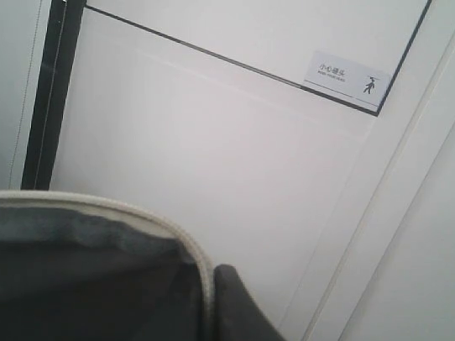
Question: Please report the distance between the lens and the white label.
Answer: Around 72.6 centimeters

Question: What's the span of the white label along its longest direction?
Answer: Around 13.5 centimeters

